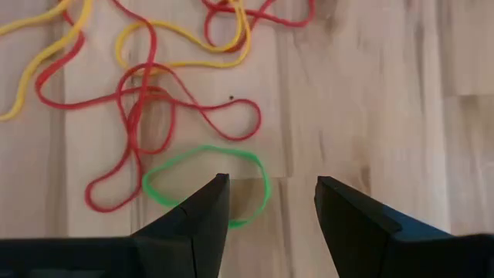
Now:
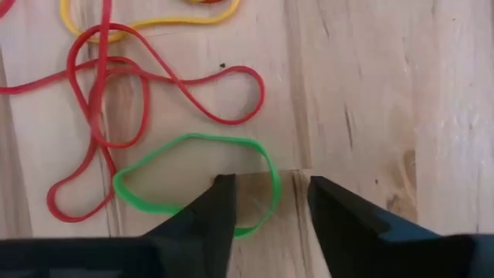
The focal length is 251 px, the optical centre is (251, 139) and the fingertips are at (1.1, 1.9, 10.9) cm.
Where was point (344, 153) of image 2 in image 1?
[318, 167]
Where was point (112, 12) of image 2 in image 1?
[155, 55]
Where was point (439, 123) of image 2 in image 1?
[387, 148]
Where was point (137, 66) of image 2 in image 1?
[167, 94]
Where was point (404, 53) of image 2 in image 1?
[362, 98]
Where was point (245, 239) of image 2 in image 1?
[240, 229]
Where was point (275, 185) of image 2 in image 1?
[266, 189]
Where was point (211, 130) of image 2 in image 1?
[219, 145]
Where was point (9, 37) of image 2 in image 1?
[73, 69]
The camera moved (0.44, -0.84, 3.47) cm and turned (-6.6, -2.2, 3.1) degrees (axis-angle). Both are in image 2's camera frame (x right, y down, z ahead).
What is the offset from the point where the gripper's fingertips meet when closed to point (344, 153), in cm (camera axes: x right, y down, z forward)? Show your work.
Same point in image 1: (318, 167)
Lens distortion: small
With the camera's turn undone = (318, 167) rotated by (6.6, 2.2, -3.1) degrees = (329, 134)
Shift in y = 134 - 153 = -19 px
Pixels from centre = 134 - 139 = -5 px
Depth = (focal length * move down - pixels from centre * move ahead) / shift = (251 * (-0.84) - (-5) * 3.47) / (-19) = (-210.84 - (-17.35)) / (-19) = -193.49 / (-19) = 10.2 cm
Right of the camera = (x - centre x) * depth / focal length = (344 - 251) * 10.2 / 251 = 3.8 cm
Down from the camera = (y - centre y) * depth / focal length = (153 - 139) * 10.2 / 251 = 0.6 cm
Offset = (right, down, depth) - fingertips = (3.8, 0.6, 10.2) - (1.1, 1.9, 10.9) = (2.7, -1.3, -0.7) cm
Would closing now pinch that exact spot? maybe
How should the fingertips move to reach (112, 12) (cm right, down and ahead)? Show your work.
Same point in image 1: (155, 55)
Lens distortion: small
With the camera's turn undone = (155, 55) rotated by (6.6, 2.2, -3.1) degrees = (157, 28)
Shift in x = 157 - 112 = 45 px
Pixels from centre = 157 - 251 = -94 px
Depth = (focal length * move right - pixels from centre * move ahead) / shift = (251 * 0.44 - (-94) * 3.47) / 45 = (110.44 - (-326.18)) / 45 = 436.62 / 45 = 9.7 cm
Right of the camera = (x - centre x) * depth / focal length = (112 - 251) * 9.7 / 251 = -5.4 cm
Down from the camera = (y - centre y) * depth / focal length = (12 - 139) * 9.7 / 251 = -4.9 cm
Offset = (right, down, depth) - fingertips = (-5.4, -4.9, 9.7) - (1.1, 1.9, 10.9) = (-6.5, -6.8, -1.2) cm
Would closing now pinch that exact spot? no
